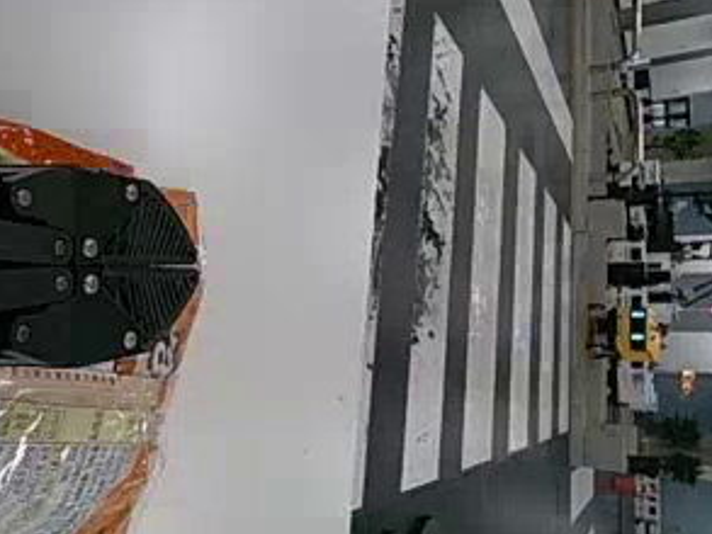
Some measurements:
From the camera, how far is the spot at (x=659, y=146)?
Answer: 1237.0 centimeters, roughly.
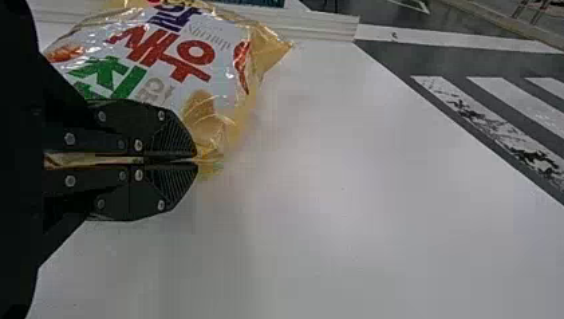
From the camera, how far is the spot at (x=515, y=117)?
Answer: 231.5 centimeters, roughly.
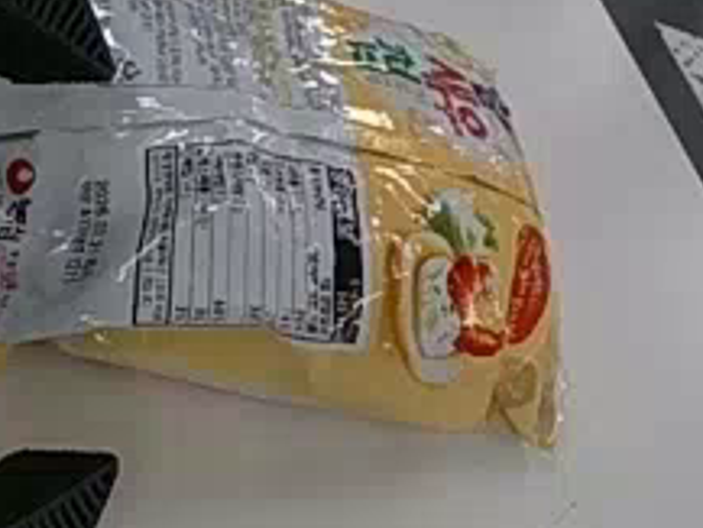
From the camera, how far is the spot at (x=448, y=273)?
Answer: 22.4 centimeters, roughly.
